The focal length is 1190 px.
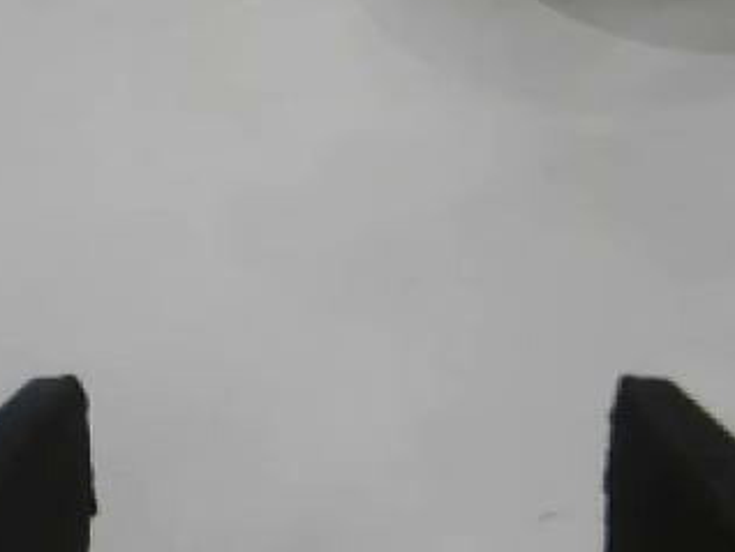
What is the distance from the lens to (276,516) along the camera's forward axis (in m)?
0.351

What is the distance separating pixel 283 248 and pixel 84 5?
136mm

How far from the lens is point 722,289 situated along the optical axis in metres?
0.389

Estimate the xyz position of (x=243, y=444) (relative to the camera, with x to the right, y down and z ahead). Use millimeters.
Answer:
(-37, 50, 362)

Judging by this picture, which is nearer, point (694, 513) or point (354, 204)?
point (694, 513)

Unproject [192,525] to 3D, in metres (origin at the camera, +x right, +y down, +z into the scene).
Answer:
(-0.050, 0.072, 0.350)

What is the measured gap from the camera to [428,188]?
40.9cm

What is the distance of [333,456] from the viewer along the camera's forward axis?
0.360m

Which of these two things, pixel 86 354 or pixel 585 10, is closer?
pixel 86 354

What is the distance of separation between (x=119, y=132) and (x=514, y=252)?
0.478 ft

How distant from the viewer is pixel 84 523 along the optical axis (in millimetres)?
122

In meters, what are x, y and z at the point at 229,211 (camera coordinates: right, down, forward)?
(-0.047, -0.022, 0.404)

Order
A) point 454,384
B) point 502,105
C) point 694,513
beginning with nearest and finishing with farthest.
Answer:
point 694,513
point 454,384
point 502,105

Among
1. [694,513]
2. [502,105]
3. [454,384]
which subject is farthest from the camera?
[502,105]

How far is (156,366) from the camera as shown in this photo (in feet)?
1.230

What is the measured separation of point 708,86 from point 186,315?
0.673 feet

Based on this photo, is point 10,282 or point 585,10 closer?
point 10,282

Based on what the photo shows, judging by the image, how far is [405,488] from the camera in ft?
1.165

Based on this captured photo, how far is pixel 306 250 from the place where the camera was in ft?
1.300

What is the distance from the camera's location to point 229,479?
0.356 metres

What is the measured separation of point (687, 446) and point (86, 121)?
0.350 meters

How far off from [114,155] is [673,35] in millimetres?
211

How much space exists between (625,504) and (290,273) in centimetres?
27.9
